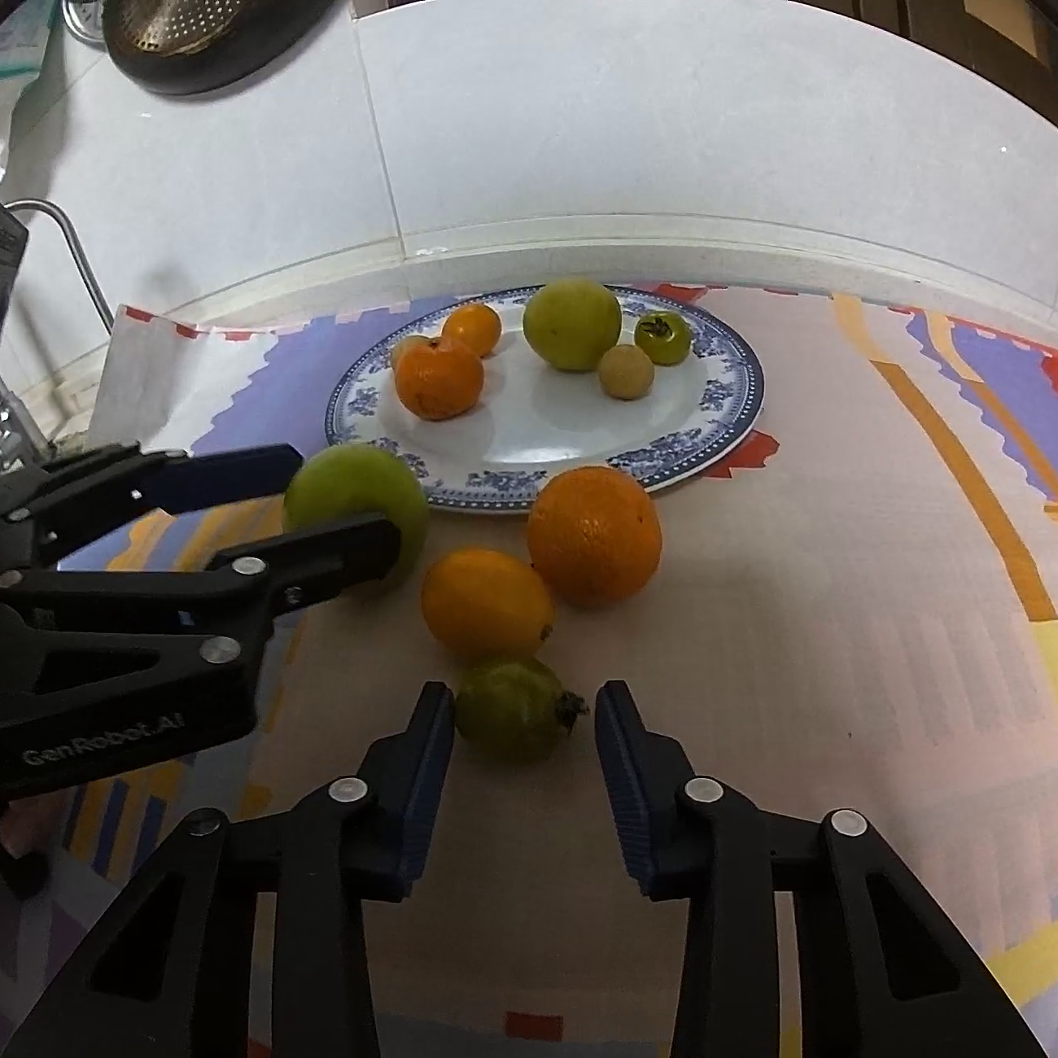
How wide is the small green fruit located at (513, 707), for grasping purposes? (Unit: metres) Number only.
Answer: 0.029
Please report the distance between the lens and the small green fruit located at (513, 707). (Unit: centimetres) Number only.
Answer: 11.4
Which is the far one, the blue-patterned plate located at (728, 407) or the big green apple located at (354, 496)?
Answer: blue-patterned plate
